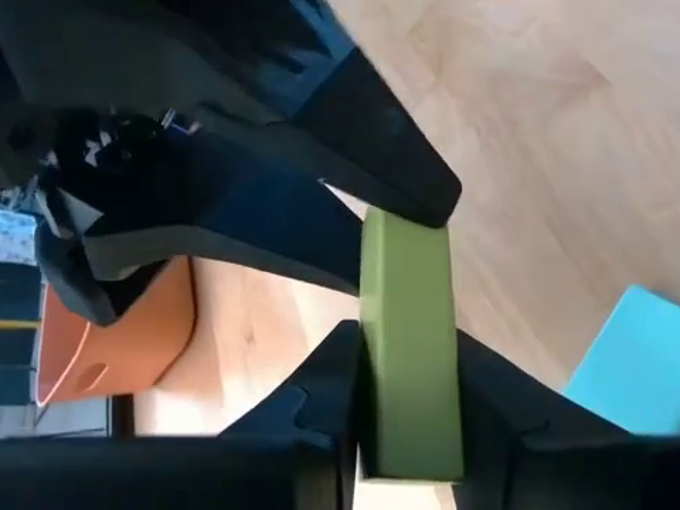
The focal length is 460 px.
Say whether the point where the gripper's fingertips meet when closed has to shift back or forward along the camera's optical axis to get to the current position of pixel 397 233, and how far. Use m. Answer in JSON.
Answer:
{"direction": "back", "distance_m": 0.018}

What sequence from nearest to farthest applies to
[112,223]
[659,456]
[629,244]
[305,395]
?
[659,456]
[305,395]
[112,223]
[629,244]

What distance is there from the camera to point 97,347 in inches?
12.74

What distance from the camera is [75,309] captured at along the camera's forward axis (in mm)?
151

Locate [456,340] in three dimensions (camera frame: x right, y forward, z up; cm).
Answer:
(2.2, 8.5, -1.6)

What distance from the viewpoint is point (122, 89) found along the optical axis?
77mm

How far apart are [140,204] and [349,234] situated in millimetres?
51

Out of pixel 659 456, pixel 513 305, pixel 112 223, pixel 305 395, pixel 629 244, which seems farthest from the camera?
pixel 513 305

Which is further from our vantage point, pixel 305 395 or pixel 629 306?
pixel 629 306

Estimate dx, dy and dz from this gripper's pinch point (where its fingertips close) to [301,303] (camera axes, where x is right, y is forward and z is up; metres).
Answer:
(-0.037, 0.157, -0.008)

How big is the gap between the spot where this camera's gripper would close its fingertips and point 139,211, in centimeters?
7.0

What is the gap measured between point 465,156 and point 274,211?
0.366ft

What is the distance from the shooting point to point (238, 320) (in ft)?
1.033

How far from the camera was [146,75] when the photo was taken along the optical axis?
74 millimetres

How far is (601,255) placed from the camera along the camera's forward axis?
5.68 inches

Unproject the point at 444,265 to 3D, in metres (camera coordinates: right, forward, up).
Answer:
(0.020, 0.088, -0.002)

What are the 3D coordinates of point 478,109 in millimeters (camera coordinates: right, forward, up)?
(59, 194, 62)

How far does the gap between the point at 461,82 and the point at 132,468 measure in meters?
0.206

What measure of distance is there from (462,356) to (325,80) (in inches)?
2.11

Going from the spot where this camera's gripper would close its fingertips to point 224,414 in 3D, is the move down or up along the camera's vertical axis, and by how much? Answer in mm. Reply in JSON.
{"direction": "down", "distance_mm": 85}

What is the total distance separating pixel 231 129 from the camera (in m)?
0.080

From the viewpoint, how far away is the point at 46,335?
0.403 meters

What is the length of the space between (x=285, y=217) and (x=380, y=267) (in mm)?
35

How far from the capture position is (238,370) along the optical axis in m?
0.304

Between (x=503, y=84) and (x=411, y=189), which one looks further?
(x=503, y=84)

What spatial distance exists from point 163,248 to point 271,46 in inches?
2.44
